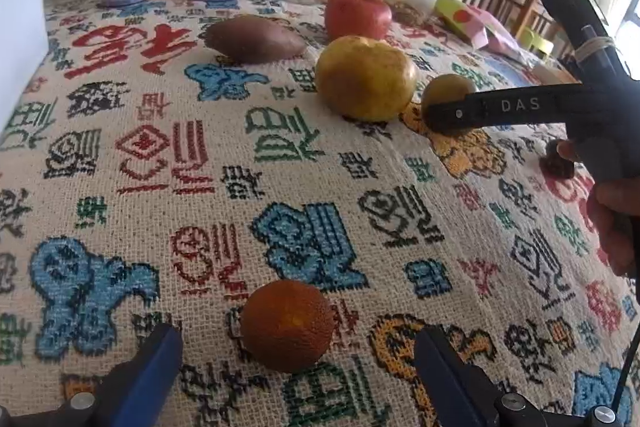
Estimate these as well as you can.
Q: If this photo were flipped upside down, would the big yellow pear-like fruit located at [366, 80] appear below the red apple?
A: no
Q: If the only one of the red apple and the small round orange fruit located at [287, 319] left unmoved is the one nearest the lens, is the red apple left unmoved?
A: no
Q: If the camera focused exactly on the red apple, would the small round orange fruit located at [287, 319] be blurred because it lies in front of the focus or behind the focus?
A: in front of the focus
